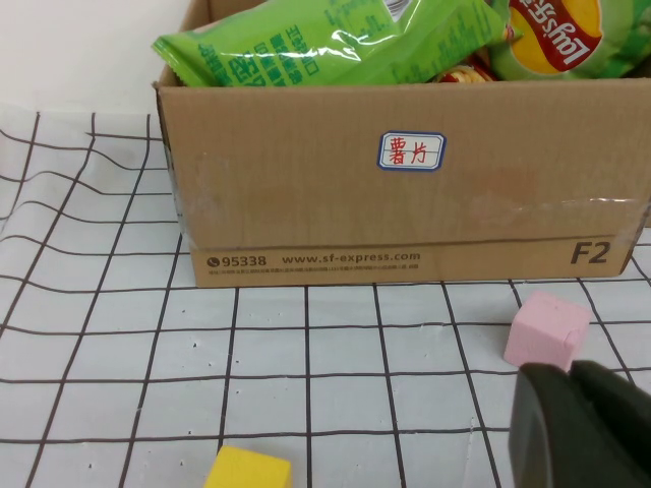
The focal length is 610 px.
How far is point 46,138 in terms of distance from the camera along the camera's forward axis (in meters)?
0.55

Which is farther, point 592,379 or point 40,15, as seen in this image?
point 40,15

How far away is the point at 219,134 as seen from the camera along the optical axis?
352mm

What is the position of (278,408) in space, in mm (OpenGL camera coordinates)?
(-25, -91, -357)

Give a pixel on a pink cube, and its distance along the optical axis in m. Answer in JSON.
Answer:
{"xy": [547, 330], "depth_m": 0.355}

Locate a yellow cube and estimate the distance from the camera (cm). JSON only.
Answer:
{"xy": [249, 470], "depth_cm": 28.7}

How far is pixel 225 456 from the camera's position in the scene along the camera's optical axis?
29.2 cm

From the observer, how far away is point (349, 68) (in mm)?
350

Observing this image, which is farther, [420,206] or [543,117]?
[420,206]

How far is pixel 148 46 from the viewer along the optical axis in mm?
547

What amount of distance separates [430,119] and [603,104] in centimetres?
9.7

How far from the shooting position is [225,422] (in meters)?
0.35

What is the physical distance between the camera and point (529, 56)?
1.336 ft

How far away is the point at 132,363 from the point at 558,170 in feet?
0.94

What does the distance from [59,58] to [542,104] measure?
0.42m

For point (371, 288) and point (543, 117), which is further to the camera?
point (371, 288)

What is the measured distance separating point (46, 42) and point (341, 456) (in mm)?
439

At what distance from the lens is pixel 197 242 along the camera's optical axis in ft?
1.33

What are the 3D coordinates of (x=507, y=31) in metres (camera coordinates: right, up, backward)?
(0.116, 0.139, -0.387)
